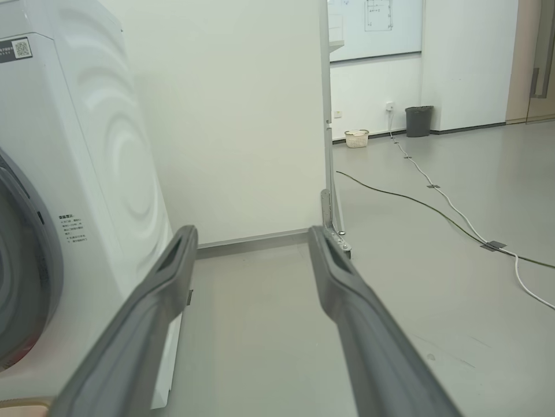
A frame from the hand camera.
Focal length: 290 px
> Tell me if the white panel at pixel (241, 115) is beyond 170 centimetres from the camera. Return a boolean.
false
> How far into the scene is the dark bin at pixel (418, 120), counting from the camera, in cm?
264 centimetres
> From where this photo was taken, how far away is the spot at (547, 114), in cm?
226 centimetres
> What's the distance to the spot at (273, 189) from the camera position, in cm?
103 centimetres
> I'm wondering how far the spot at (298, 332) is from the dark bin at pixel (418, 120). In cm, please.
247 centimetres
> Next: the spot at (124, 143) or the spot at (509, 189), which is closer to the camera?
the spot at (124, 143)
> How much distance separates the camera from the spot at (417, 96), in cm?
288 centimetres
